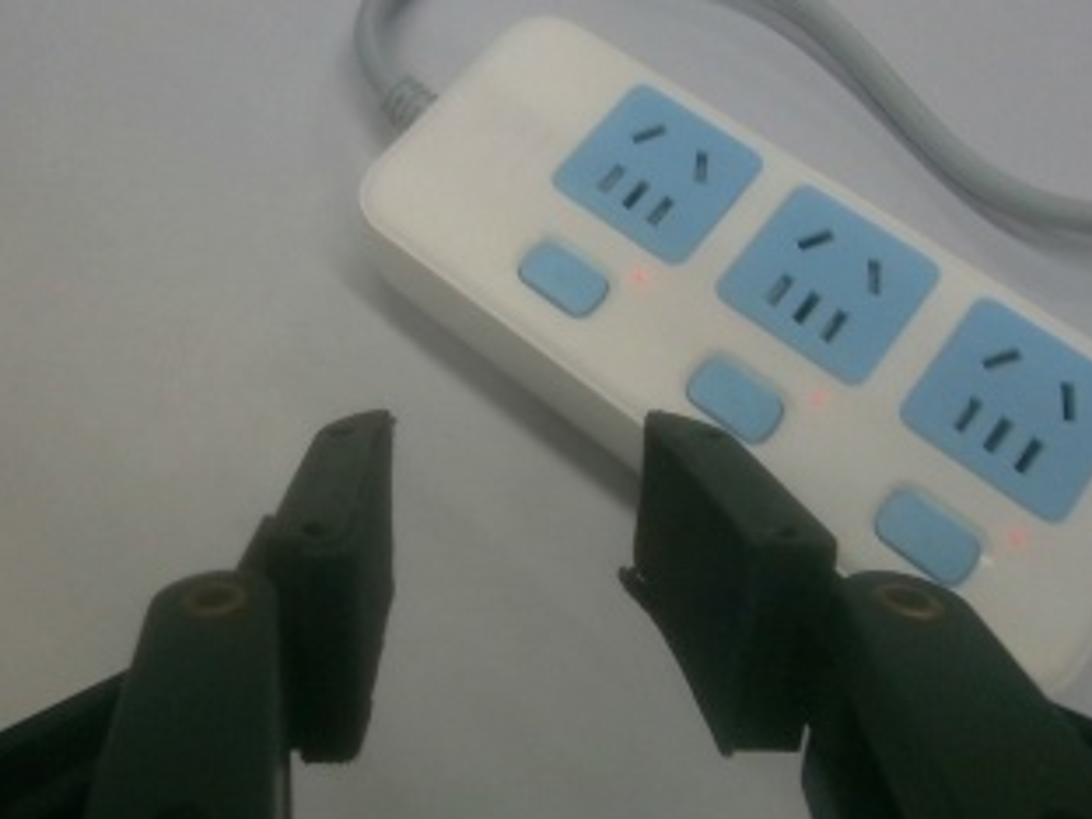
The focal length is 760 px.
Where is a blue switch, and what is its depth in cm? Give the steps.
Pixel: (733, 393)
Edge pixels: (695, 371), (777, 425)
Apparent size = sqrt((777 - 695)^2 + (425 - 371)^2) = 98 px
True size ≈ 1.8 cm
Distance from the camera = focal length * true size / apparent size = 760 * 1.8 / 98 = 14.0 cm
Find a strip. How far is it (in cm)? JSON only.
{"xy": [775, 295], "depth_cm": 15.3}
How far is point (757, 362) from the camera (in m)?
0.149
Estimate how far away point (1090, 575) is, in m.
0.135
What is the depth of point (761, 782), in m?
0.154
